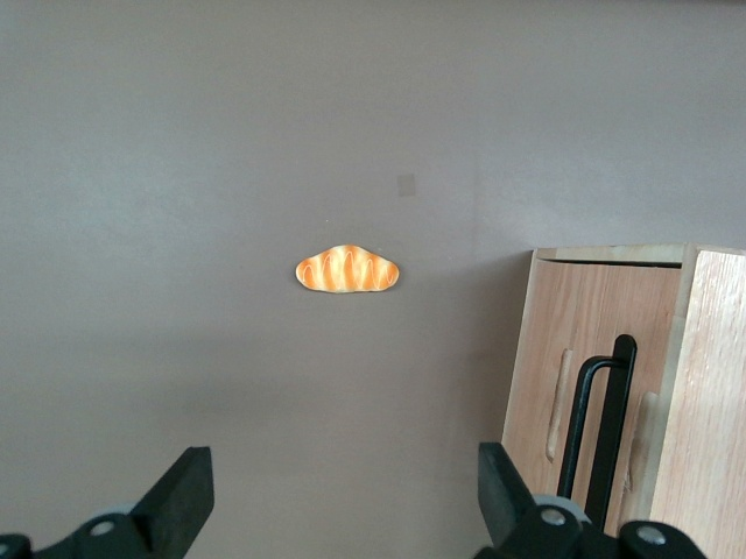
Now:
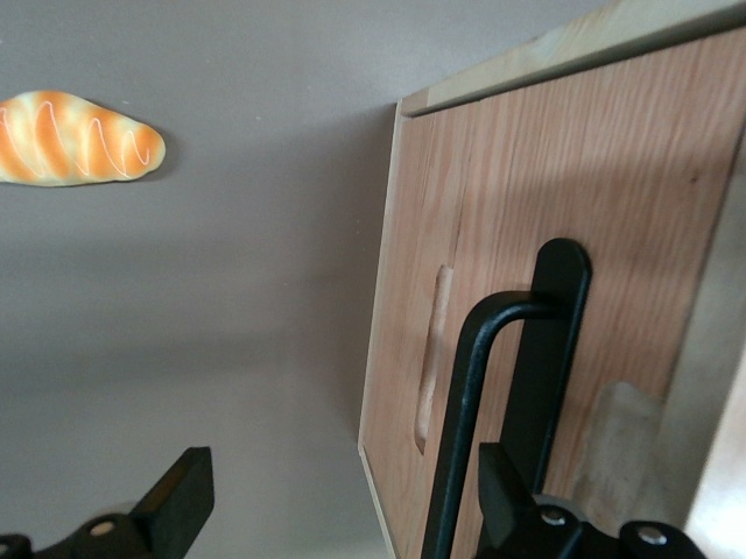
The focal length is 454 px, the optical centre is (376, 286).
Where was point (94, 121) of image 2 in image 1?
[369, 261]
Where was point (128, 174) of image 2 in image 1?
[380, 288]
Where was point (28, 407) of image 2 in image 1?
[298, 420]
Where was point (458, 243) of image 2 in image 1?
[575, 336]
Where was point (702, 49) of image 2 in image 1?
[667, 271]
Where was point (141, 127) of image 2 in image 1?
[390, 263]
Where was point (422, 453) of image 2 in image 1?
[551, 463]
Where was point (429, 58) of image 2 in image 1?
[554, 224]
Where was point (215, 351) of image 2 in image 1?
[408, 397]
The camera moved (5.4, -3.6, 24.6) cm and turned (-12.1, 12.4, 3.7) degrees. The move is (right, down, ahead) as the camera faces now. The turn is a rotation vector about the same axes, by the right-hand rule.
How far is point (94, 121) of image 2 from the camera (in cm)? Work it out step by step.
Same point in image 1: (369, 261)
Lens distortion: small
Corrected for the turn = (369, 261) rotated by (12.1, -12.4, -3.7) degrees = (261, 164)
Parallax in x = 261 − 94 = 167 px
Pixels from centre = 261 − 376 = -115 px
Depth = (focal length × move right − pixels from centre × move ahead) / parallax = (454 × 5.4 − (-115) × 24.6) / 167 = (2451.6 − (-2829)) / 167 = 5280.6 / 167 = 31.6 cm
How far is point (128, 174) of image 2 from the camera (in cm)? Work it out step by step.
Same point in image 1: (380, 288)
Lens distortion: small
Corrected for the turn = (380, 288) rotated by (12.1, -12.4, -3.7) degrees = (276, 192)
Parallax in x = 276 − 128 = 148 px
Pixels from centre = 276 − 376 = -100 px
Depth = (focal length × move right − pixels from centre × move ahead) / parallax = (454 × 5.4 − (-100) × 24.6) / 148 = (2451.6 − (-2460)) / 148 = 4911.6 / 148 = 33.2 cm
